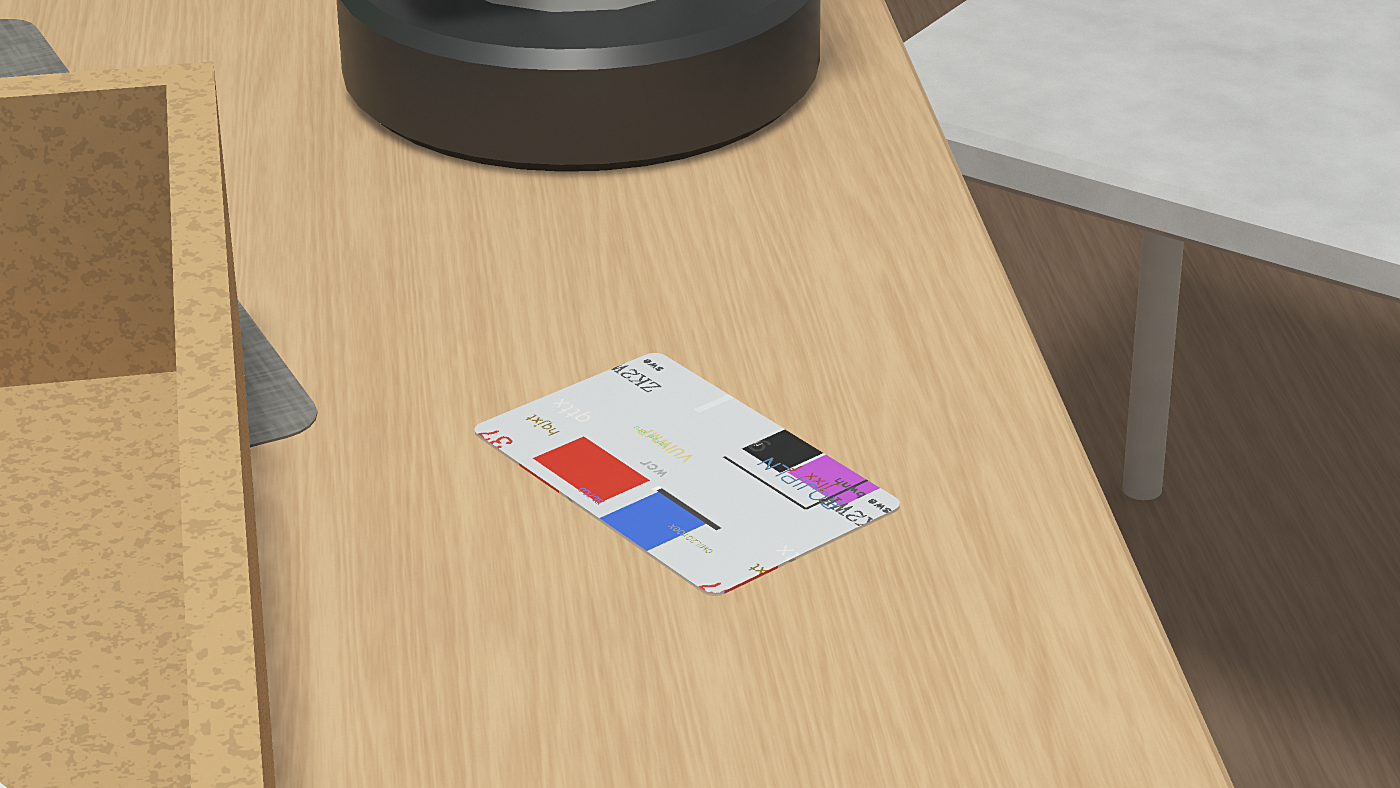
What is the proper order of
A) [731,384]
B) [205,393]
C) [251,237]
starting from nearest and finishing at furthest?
[205,393]
[731,384]
[251,237]

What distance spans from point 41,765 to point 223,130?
0.919 feet

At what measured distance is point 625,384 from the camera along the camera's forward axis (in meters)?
0.671

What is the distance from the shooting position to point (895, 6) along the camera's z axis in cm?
281.8

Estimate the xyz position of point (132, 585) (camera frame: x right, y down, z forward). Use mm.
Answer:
(-116, 39, 598)

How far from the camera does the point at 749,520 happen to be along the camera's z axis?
2.040 ft

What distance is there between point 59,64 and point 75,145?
195mm

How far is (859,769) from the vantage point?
550 millimetres

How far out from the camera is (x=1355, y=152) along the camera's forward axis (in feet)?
4.944

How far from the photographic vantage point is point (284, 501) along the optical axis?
2.071 feet

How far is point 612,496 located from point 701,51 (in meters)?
0.168

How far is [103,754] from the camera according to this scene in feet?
1.804

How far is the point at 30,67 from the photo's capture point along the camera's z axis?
82.3cm

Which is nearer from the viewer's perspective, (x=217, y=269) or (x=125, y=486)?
(x=217, y=269)

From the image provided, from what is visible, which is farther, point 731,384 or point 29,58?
point 29,58

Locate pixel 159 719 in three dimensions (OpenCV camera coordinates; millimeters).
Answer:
(-104, 62, 559)

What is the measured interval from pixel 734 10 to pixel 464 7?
72 millimetres

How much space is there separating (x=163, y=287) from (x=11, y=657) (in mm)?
114

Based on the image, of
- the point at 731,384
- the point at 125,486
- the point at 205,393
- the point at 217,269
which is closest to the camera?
the point at 205,393

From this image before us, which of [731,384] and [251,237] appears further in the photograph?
[251,237]

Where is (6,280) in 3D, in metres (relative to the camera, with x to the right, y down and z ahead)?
(-0.155, -0.025, 0.653)

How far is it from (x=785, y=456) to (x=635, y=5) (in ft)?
0.581

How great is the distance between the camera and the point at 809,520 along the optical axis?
24.48 inches
